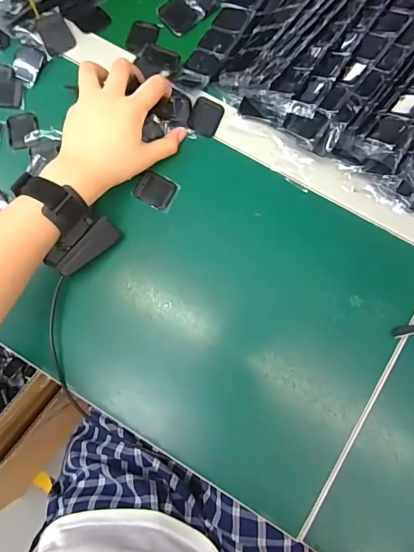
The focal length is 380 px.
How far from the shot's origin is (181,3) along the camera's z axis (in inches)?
17.60

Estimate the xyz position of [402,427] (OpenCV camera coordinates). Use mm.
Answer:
(205, 159, 403)

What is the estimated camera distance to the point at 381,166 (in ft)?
1.249

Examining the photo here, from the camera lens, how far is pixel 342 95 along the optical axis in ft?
1.217

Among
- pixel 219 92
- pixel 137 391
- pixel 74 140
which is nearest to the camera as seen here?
pixel 74 140

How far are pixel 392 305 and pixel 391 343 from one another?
0.124 feet

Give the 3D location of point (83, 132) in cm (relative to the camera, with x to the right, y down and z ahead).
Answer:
(-11.3, -13.1, 35.1)

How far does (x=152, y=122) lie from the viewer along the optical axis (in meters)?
0.404

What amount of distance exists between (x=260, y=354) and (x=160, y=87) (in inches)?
13.05

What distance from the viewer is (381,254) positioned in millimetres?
398

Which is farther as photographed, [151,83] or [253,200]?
[253,200]

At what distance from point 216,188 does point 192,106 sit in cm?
9.2

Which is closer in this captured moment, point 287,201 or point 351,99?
point 351,99

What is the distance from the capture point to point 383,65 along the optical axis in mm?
377

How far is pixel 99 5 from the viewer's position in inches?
18.05

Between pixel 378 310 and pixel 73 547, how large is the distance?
1.375 feet

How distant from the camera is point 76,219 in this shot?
34.6 cm

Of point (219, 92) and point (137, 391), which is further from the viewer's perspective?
point (137, 391)

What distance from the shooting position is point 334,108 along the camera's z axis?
0.370 meters

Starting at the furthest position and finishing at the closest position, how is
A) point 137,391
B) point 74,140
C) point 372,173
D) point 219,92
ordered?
point 137,391, point 219,92, point 372,173, point 74,140

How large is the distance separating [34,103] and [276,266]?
1.095 feet

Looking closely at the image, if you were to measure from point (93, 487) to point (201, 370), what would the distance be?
208 mm

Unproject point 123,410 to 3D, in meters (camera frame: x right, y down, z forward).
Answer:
(-0.121, 0.193, 0.553)
